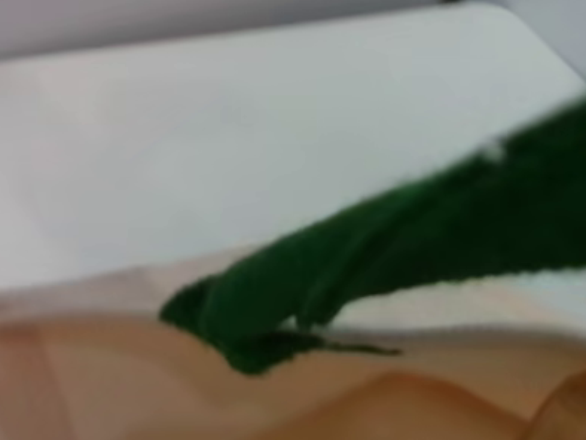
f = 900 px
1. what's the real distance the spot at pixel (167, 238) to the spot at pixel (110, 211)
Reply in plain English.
approx 3.8cm
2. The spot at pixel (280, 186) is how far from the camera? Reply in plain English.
49.1cm, roughly.
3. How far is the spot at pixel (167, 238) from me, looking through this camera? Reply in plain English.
Estimated at 45.5cm.
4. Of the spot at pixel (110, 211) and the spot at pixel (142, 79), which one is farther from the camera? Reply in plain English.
The spot at pixel (142, 79), it's more distant.
